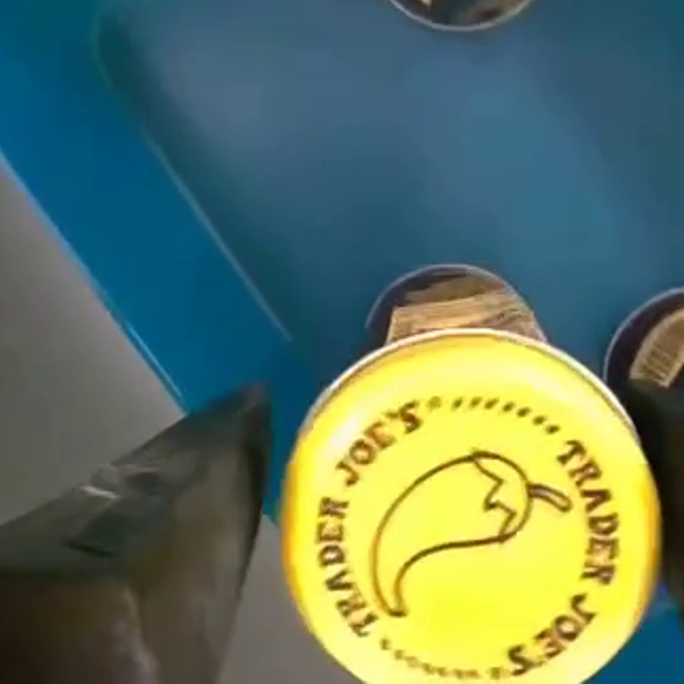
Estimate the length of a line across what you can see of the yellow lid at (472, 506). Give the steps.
Actual span: about 4.7 cm
Edge pixels: (282, 506), (657, 506)
Span in pixels = 657 - 282 = 375 px
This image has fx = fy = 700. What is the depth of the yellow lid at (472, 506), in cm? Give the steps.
Distance from the camera = focal length * actual span / span in pixels = 700 * 4.7 / 375 = 8.8 cm
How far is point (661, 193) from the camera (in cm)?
19.0
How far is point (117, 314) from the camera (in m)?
0.12
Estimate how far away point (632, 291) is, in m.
0.19
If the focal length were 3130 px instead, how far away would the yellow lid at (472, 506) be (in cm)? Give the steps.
Distance from the camera = focal length * actual span / span in pixels = 3130 * 4.7 / 375 = 39.2 cm
